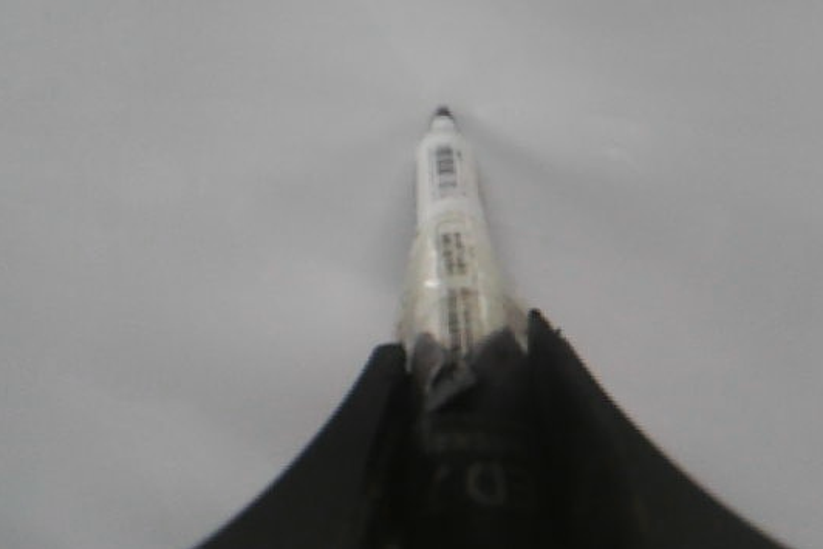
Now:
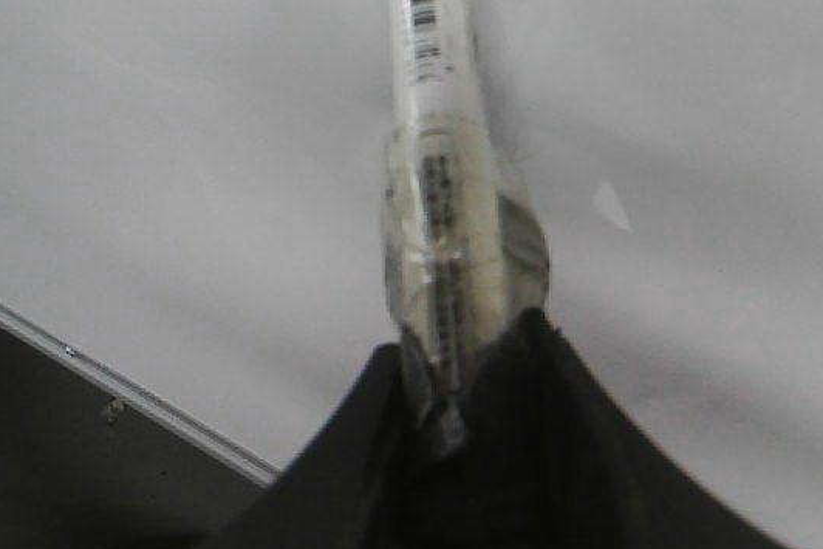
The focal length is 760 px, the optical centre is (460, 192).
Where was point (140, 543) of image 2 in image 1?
out of view
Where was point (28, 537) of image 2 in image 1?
out of view
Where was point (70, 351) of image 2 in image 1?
out of view
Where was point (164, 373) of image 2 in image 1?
out of view
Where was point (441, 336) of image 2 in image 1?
moved
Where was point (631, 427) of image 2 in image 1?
on the gripper
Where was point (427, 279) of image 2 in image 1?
moved
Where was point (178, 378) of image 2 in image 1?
out of view
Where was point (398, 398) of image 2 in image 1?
on the gripper
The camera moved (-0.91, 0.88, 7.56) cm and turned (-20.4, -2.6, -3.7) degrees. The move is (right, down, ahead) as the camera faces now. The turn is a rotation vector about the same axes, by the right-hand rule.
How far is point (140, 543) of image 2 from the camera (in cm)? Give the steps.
Match in image 1: out of view, so can't triangulate
Depth by eye ≈ 98.1 cm
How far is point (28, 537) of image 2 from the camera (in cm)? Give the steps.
Match in image 1: out of view, so can't triangulate
Depth by eye ≈ 100.5 cm
